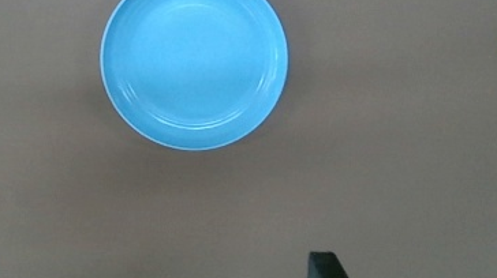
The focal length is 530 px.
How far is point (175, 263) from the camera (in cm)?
63.4
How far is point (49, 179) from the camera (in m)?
0.61
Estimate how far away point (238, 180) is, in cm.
61.3
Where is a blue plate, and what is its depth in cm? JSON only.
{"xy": [194, 60], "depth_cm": 58.0}
